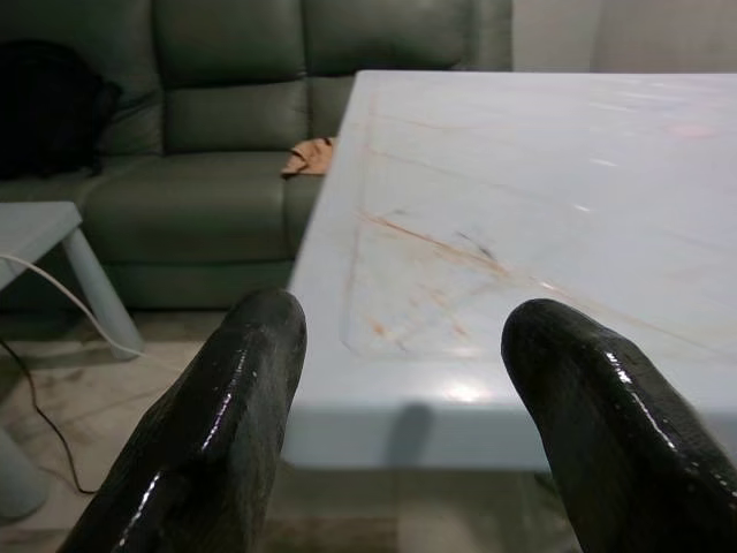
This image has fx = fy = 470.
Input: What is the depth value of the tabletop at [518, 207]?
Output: 35.6 centimeters
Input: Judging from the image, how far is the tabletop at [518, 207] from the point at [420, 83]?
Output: 55.4 centimeters
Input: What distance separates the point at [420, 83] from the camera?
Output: 83.0 centimeters
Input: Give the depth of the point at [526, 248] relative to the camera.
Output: 30.2 centimeters
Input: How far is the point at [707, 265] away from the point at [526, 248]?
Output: 10.6 centimeters
